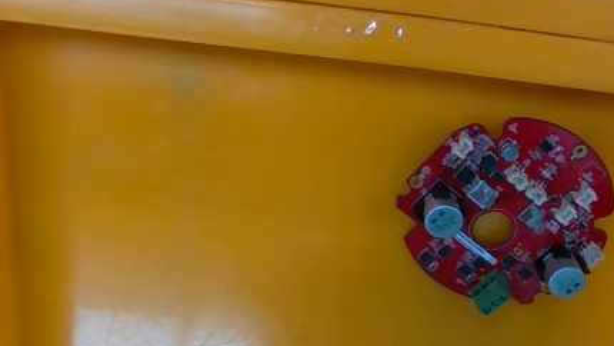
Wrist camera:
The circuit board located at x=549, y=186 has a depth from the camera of 24.0 cm.
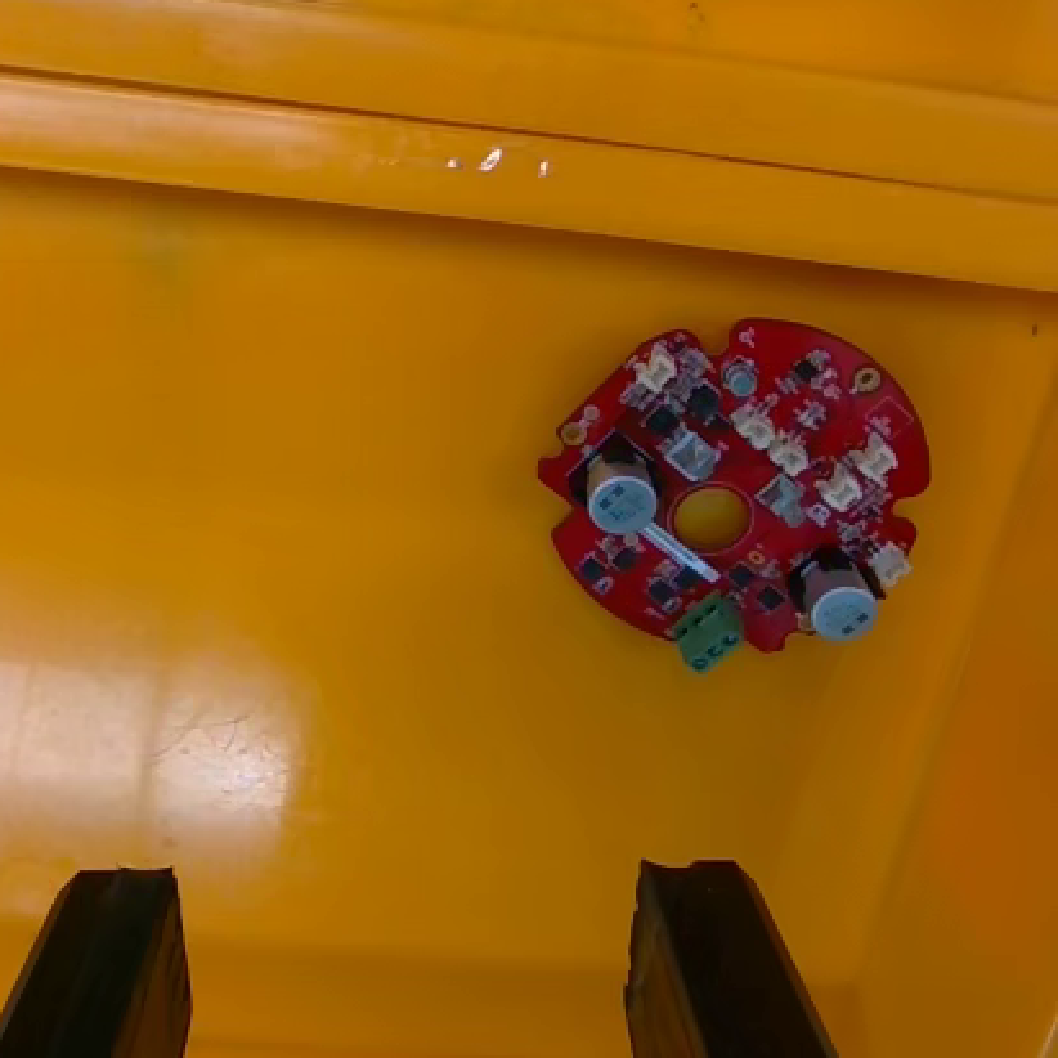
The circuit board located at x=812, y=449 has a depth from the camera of 24.2 cm.
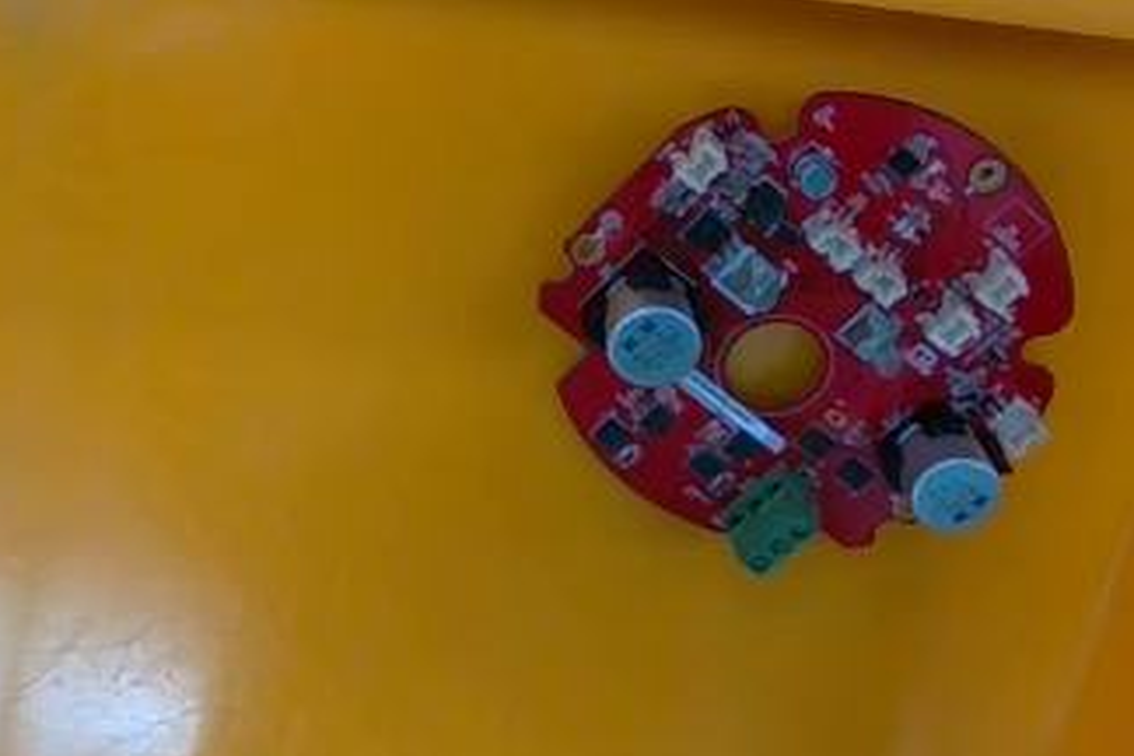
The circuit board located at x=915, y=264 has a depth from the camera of 24.1 cm.
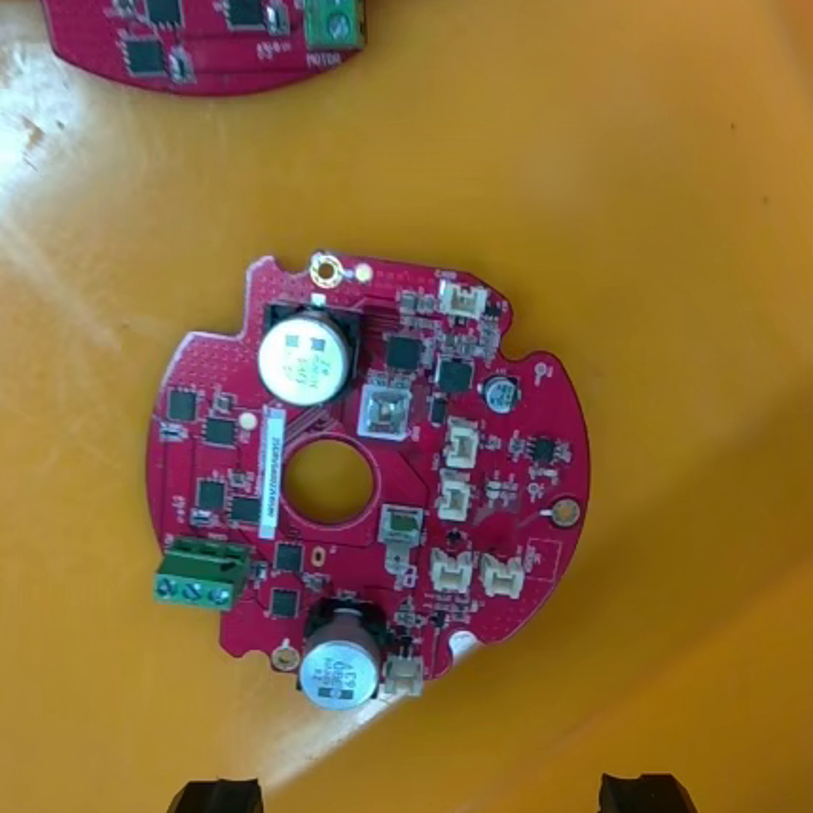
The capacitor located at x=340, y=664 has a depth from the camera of 14.7 cm.
